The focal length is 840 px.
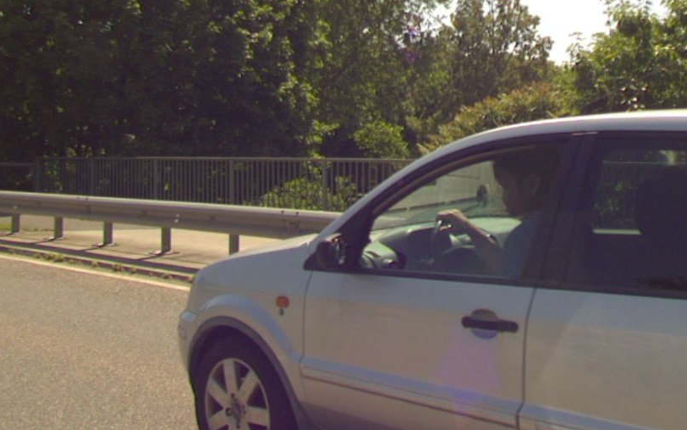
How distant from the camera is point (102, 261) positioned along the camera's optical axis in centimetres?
1021

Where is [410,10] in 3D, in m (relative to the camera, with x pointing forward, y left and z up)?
(42.59, -3.50, 10.24)

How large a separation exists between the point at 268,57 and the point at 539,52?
29160 mm

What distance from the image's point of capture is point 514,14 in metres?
51.0

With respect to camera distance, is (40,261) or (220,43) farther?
(220,43)

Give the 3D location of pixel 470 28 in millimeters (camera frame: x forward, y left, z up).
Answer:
(49861, -7738, 10956)

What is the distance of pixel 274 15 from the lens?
78.8ft

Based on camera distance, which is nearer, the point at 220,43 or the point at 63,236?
the point at 63,236

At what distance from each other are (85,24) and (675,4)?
46.8ft

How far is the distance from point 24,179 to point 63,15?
228 inches

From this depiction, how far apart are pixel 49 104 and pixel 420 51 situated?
73.0ft

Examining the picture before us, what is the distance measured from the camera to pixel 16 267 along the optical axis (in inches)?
410

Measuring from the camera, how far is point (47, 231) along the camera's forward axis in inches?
545

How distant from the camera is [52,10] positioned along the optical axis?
20.7m

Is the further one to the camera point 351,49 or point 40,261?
point 351,49

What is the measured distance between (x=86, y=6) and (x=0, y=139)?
5059 mm

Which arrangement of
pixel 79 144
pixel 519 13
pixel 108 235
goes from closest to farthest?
pixel 108 235 → pixel 79 144 → pixel 519 13

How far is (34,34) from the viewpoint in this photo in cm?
2033

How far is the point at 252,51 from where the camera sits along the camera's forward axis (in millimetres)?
22667

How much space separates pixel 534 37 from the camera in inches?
1969

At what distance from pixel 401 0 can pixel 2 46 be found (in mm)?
25350

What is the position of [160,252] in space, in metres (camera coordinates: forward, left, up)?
(10.58, 2.22, -0.43)

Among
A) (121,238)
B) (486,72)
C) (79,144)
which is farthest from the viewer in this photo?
(486,72)
